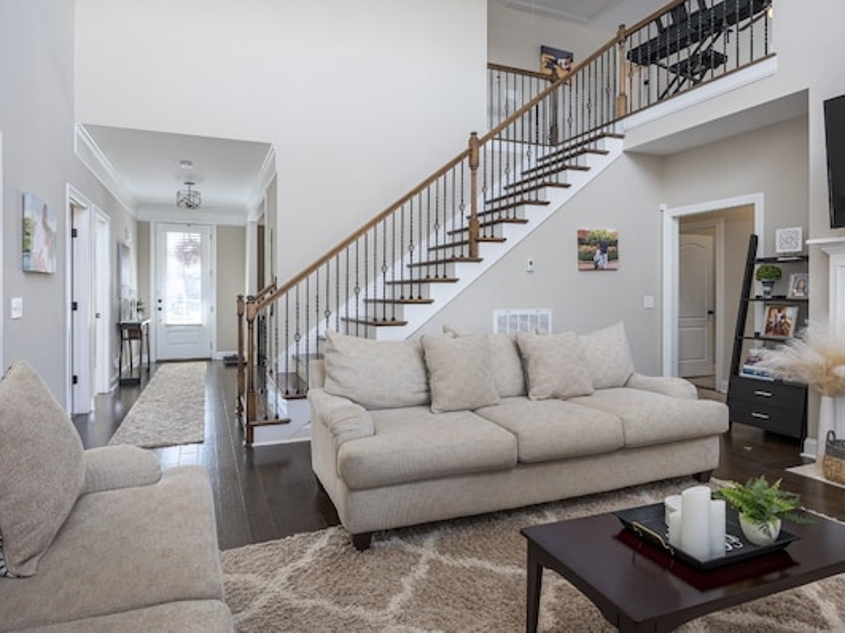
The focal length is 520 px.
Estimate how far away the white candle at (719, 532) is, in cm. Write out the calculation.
Edge pixels: (717, 498), (718, 557)
True size ≈ 17.6 cm
Size in pixels = √((718 - 717)² + (557 - 498)²) = 59 px
Distance from the camera = focal length × true size / size in pixels = 520 × 17.6 / 59 = 155.1 cm
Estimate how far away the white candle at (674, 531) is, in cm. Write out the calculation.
Edge pixels: (675, 511), (674, 548)
True size ≈ 11.5 cm
Size in pixels = √((675 - 674)² + (548 - 511)²) = 37 px
Distance from the camera = focal length × true size / size in pixels = 520 × 11.5 / 37 = 161.6 cm
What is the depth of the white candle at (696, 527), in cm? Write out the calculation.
Edge pixels: (696, 485), (696, 558)
True size ≈ 21.7 cm
Size in pixels = 558 - 485 = 73 px
Distance from the camera = focal length × true size / size in pixels = 520 × 21.7 / 73 = 154.6 cm
